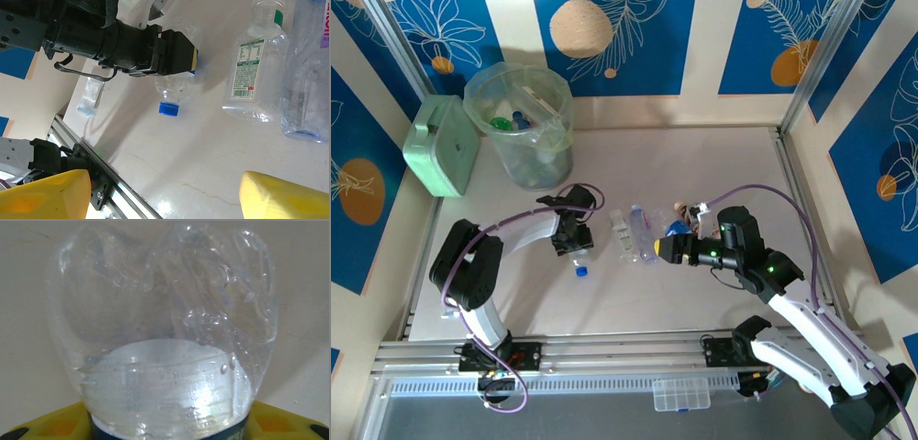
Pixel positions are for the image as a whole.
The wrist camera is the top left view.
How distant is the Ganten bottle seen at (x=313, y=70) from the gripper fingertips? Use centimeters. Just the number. 20.5
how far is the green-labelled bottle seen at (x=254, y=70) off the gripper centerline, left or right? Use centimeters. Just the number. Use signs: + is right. 9.8
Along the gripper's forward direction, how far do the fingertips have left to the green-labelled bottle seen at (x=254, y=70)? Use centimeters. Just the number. 17.1
